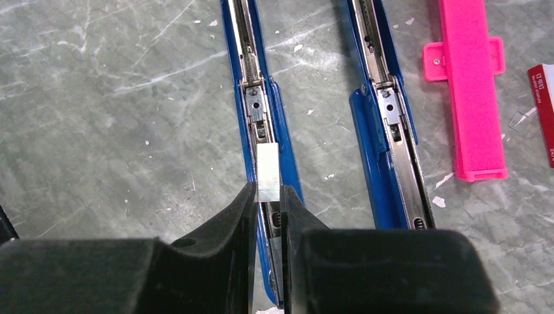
(1) Estimate the camera's range to the spot at pixel x=318, y=78.
1) 20 cm
2) 32 cm
Solution: 1
(2) Is the spot at pixel x=476, y=101 nearer than 40 cm to the camera or not?
1) No
2) Yes
Solution: 2
(3) Does the gap between the lens and the spot at pixel x=323, y=162 exceed 8 cm?
1) No
2) Yes
Solution: 2
(4) between the spot at pixel x=258, y=65 and the spot at pixel x=62, y=31 which is further from camera
1) the spot at pixel x=258, y=65
2) the spot at pixel x=62, y=31
Solution: 2
(5) What depth would a depth sensor at the camera report for the spot at pixel x=131, y=31?
1) 43 cm
2) 22 cm
3) 6 cm
4) 11 cm
Solution: 2
